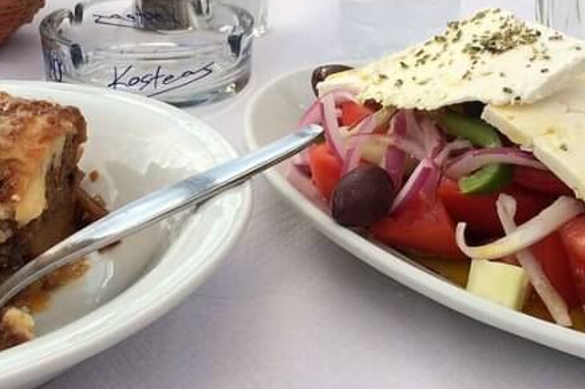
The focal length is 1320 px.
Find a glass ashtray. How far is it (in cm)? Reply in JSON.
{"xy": [150, 47], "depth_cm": 61.6}
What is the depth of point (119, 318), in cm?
38.2
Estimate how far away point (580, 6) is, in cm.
60.8
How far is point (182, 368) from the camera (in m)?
0.421
